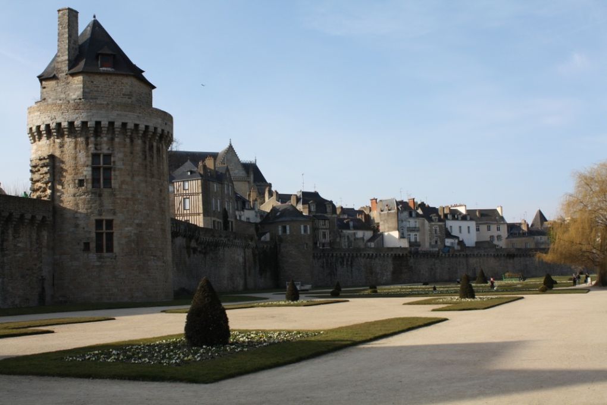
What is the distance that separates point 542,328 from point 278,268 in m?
53.6

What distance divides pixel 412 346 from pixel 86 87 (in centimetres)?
2626

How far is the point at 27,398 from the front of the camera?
388 inches

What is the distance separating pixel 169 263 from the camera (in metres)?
38.0

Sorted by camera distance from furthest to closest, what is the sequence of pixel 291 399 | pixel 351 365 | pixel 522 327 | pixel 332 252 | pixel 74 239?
pixel 332 252
pixel 74 239
pixel 522 327
pixel 351 365
pixel 291 399

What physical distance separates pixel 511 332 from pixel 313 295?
100 ft

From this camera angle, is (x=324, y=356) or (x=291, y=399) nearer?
(x=291, y=399)

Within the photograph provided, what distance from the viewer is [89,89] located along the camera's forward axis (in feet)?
117

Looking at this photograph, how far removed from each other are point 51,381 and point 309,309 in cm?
1873

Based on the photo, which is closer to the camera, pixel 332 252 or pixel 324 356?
pixel 324 356

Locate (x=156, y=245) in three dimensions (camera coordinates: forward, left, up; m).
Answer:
(36.78, 7.61, -2.24)

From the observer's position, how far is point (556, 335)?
16328 mm

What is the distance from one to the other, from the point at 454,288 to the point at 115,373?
1679 inches

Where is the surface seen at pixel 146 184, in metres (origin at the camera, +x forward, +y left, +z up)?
(36.59, 8.09, 0.94)

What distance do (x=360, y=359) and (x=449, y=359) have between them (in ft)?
5.27

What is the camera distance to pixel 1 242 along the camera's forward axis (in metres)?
31.3

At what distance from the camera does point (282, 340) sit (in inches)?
629

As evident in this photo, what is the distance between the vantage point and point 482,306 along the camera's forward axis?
87.9 feet

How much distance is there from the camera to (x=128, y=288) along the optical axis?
3525 centimetres

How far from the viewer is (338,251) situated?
78875 mm

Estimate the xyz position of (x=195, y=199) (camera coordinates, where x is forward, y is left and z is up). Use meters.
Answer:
(68.62, 10.46, 0.32)

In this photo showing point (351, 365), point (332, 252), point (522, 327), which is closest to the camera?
point (351, 365)

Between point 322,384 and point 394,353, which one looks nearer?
point 322,384
